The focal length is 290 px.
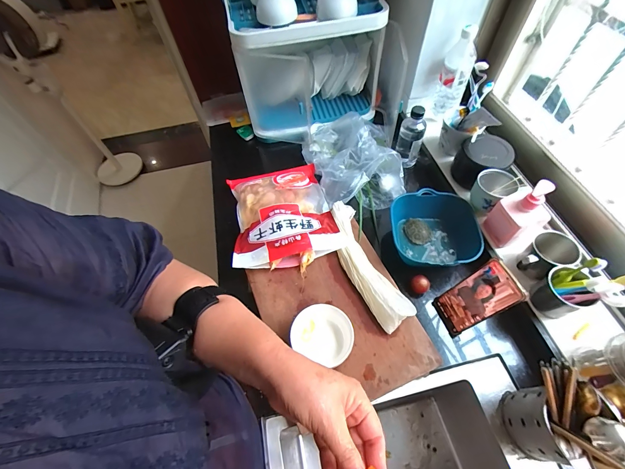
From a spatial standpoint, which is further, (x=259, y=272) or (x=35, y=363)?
(x=259, y=272)

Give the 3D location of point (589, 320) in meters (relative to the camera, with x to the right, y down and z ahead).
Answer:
(0.480, 0.149, 0.511)

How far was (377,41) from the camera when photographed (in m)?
0.777

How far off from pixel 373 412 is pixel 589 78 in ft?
2.846

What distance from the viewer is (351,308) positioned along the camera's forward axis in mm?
588

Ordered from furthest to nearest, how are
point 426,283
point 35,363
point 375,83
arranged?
point 375,83, point 426,283, point 35,363

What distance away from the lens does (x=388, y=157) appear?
716 mm

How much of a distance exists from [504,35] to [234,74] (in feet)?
3.244

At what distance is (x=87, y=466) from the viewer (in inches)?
6.93

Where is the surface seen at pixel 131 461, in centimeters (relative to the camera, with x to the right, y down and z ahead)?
(-12.4, 15.6, 20.2)

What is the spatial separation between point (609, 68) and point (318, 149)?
2.201 ft

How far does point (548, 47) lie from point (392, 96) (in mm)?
402

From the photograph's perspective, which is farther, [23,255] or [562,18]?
[562,18]

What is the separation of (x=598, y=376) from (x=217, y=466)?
0.561 metres

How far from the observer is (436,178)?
846mm

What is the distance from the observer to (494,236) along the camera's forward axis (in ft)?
1.996

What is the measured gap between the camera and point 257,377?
0.916ft

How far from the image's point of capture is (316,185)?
74.8 cm

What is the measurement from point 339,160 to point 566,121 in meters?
0.580

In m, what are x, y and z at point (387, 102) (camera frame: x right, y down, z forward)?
(0.218, -0.386, 0.860)

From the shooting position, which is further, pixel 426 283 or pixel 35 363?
pixel 426 283

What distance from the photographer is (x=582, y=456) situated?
1.126 ft

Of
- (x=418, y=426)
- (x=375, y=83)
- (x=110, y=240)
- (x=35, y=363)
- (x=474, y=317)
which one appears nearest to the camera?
(x=35, y=363)
